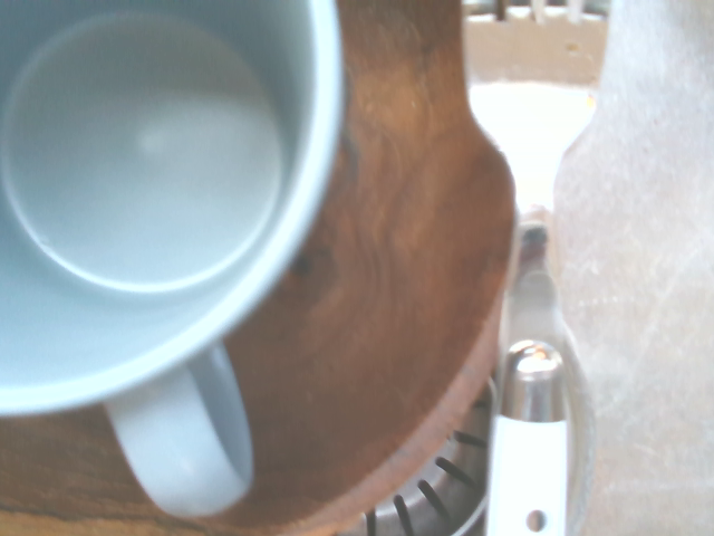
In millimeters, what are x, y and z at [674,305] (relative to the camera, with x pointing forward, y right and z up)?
(174, 80, -11)

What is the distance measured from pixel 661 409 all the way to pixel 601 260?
0.041 metres

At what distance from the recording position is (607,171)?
17.2cm

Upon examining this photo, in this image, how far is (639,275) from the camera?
173 millimetres

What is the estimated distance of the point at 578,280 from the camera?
17.3 centimetres

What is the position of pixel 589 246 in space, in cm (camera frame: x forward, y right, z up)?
(17.3, 5.9, 0.4)

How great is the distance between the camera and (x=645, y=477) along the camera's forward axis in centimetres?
17.4

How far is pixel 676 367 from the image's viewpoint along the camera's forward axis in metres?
0.174

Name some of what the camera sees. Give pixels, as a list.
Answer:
- pale blue mug (146,156)
- metal drain strainer (443,489)
- wooden bowl (413,257)
- fork (530,475)

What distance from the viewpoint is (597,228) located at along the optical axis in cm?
17.3

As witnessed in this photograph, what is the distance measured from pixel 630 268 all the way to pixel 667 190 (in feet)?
0.072

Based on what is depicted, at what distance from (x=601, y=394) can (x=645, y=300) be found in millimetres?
26

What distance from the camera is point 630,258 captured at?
0.173 m

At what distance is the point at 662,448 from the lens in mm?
174

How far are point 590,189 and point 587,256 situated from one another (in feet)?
0.057
